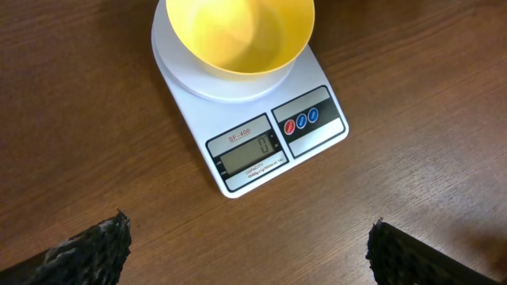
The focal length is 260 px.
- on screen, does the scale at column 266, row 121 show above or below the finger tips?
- above
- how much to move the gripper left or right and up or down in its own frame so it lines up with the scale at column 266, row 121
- 13 mm right and 22 mm down
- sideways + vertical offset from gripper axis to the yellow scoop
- 7 mm left and 57 mm up
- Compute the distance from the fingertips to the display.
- 163 mm
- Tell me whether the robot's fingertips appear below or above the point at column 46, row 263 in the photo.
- above
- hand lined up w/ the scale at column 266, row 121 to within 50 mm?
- yes
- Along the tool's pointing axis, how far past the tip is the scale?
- 171 mm
